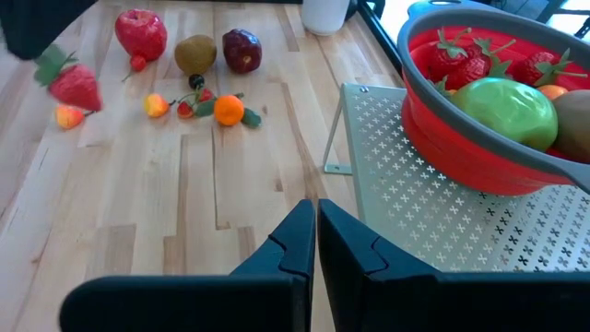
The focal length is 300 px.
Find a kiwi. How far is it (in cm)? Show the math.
Pixel: (196, 53)
Edge pixels: (175, 60), (216, 50)
Size in pixels = sqrt((216 - 175)**2 + (60 - 50)**2) = 42 px
Real size ~ 6.8 cm
Depth = focal length * real size / size in pixels = 300 * 6.8 / 42 = 48.6 cm
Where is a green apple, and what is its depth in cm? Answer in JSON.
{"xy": [502, 110], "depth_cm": 20.7}
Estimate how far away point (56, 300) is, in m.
0.284
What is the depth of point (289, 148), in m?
0.435
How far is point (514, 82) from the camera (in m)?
0.220
